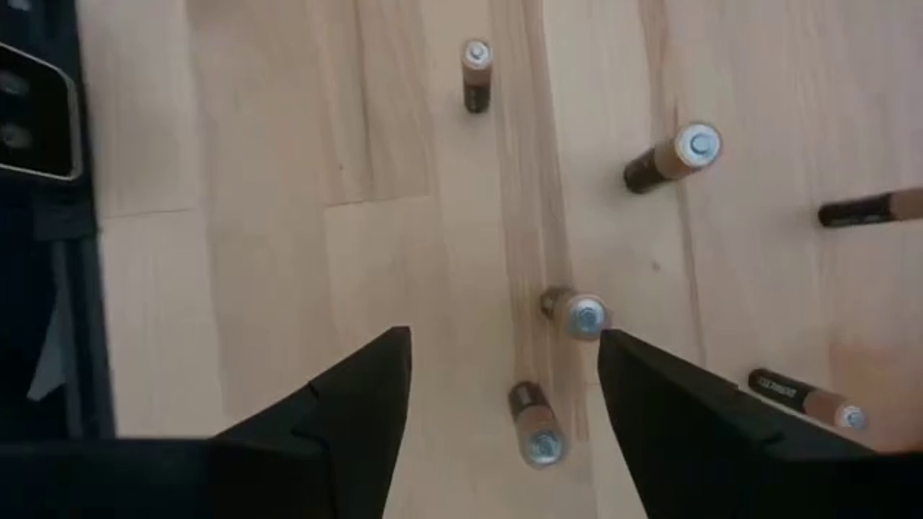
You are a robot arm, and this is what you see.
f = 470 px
<question>Because of the black-and-copper cylindrical battery at [681, 156], which side of the frame is the risky lane, right or left?</question>
<answer>Right</answer>
<question>After spinning the image a half circle, would the black-and-copper cylindrical battery at [681, 156] lie right or left of centre?</question>
<answer>Left</answer>
<question>If the copper-topped black battery at [896, 206] slid sideways at a constant speed, which way, left or right, would get it out of the photo later?</question>
<answer>Left</answer>
